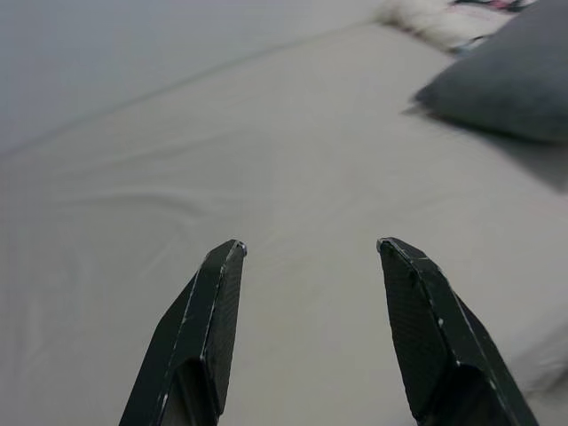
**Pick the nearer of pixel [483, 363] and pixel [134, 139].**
pixel [483, 363]

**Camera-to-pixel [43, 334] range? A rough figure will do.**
0.45 m

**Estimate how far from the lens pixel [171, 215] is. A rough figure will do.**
0.55 m

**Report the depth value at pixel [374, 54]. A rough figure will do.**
0.82 m

